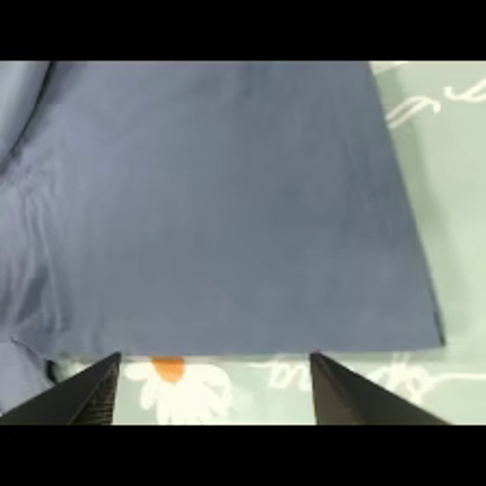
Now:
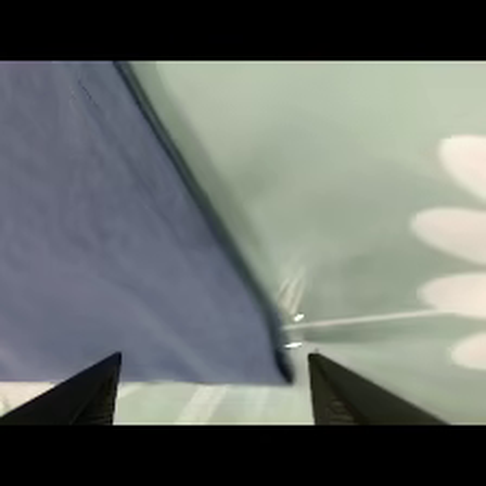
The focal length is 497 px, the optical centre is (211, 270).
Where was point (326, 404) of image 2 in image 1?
on the gripper
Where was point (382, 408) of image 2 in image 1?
on the gripper
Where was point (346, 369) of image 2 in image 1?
on the gripper
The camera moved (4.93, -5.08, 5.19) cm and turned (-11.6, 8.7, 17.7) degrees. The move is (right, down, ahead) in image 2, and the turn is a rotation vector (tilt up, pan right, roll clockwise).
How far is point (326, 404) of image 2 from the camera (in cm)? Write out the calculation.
In image 1: it moves with the camera, so can't triangulate
Depth by eye: about 17.5 cm
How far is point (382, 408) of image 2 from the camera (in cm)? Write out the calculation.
In image 1: it moves with the camera, so can't triangulate
Depth by eye: about 14.1 cm
